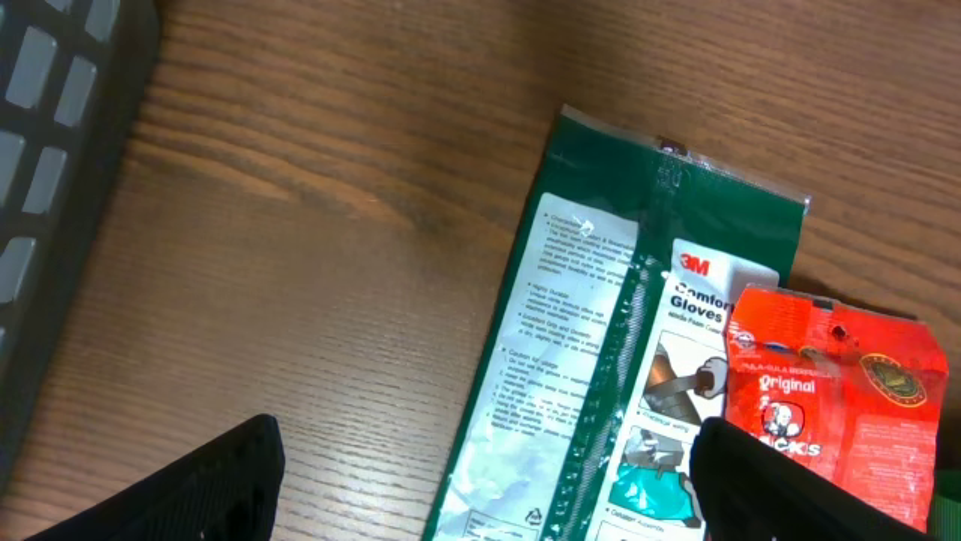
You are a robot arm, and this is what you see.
> To make the red snack packet near (838,367)'s bounding box enclose the green pack as well, do you extend it on the left or right side?
[1] left
[2] right
1
> Seen from the camera, which direction should I sweep my arm to get from the green pack over to the red snack packet near (838,367): right or left?
[1] right
[2] left
1
